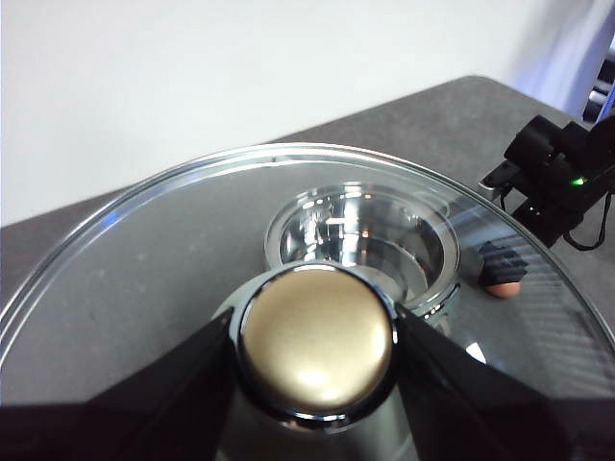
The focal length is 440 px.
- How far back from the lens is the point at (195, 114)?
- Approximately 0.832m
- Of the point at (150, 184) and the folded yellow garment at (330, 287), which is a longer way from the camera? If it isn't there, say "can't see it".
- can't see it
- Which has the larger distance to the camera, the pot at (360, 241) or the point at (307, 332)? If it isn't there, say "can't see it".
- The pot at (360, 241)
